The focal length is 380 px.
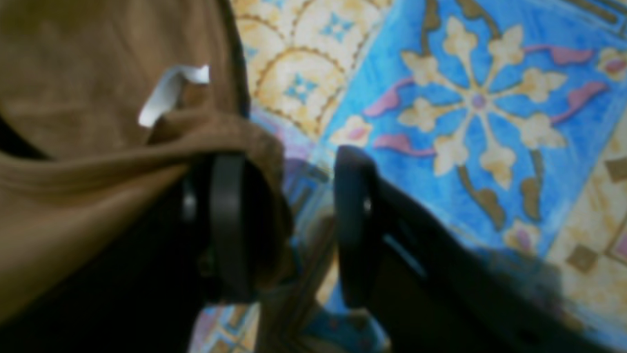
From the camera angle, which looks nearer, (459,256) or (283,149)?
(459,256)

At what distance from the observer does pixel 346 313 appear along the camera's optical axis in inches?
5.23

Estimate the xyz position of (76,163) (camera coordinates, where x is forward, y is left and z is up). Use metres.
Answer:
(0.123, 0.080, 0.004)

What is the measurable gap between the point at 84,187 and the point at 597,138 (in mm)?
181

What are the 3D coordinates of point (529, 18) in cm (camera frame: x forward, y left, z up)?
(15.1, -8.1, 6.0)

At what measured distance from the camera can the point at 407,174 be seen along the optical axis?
0.141 m

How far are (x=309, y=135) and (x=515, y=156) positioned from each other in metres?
0.075

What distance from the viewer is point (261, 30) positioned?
0.156 m

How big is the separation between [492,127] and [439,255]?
8.7 cm

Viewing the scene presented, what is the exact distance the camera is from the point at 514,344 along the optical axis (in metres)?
0.055

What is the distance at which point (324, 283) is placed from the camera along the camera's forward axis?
13.5cm

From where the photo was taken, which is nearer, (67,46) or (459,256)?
(459,256)

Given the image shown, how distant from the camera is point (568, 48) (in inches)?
5.82

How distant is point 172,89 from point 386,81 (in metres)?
0.080

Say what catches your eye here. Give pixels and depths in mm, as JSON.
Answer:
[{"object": "white tag", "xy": [172, 92], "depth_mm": 133}]

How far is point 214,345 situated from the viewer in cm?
13.2

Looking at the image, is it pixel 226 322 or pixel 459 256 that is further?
pixel 226 322

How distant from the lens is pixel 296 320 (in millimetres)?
133
